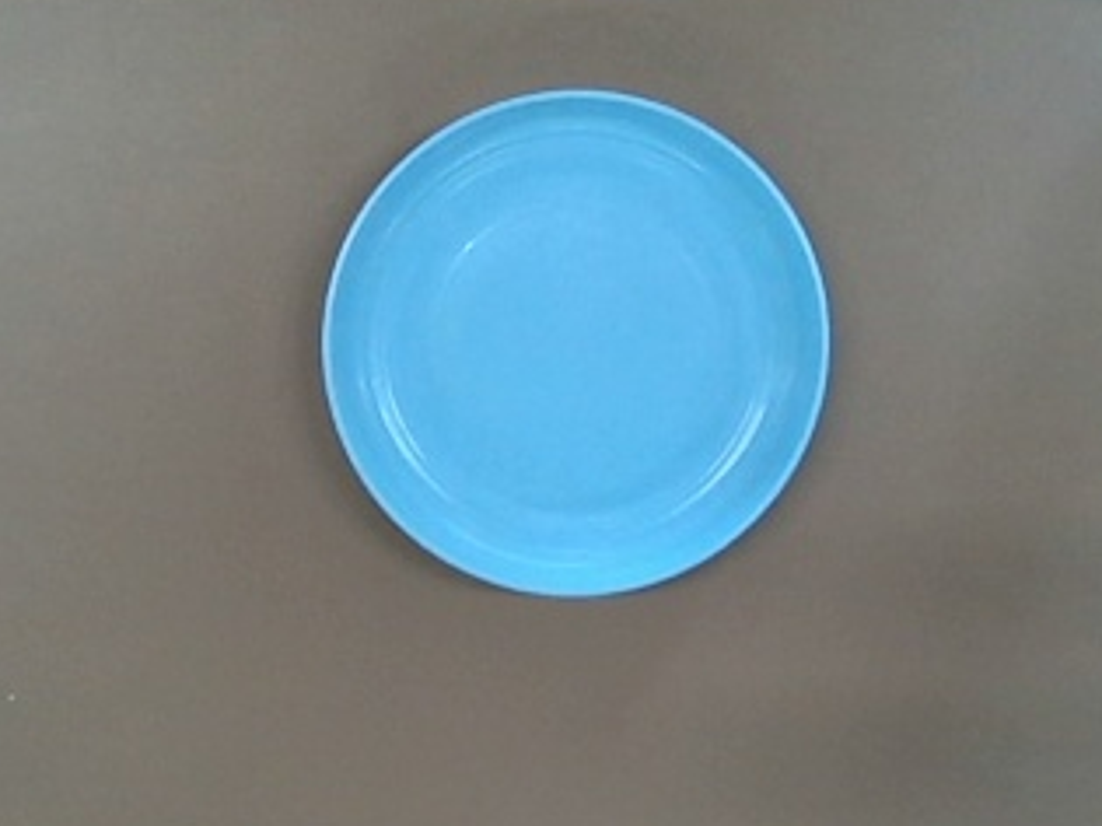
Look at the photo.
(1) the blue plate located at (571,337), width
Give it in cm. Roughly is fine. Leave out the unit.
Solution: 20
